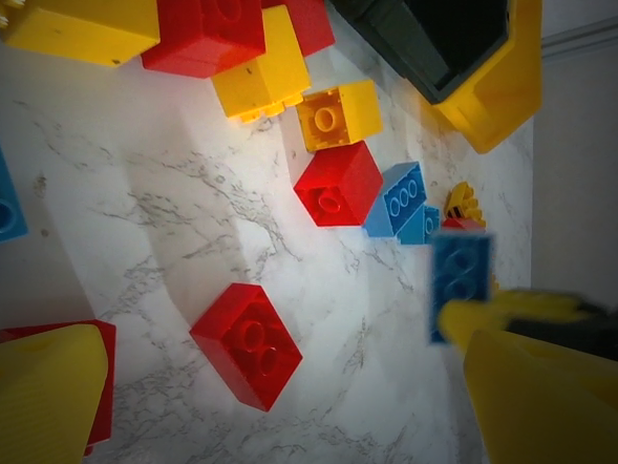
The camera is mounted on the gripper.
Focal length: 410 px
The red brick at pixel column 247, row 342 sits 18 cm from the camera.
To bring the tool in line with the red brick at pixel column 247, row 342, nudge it left.
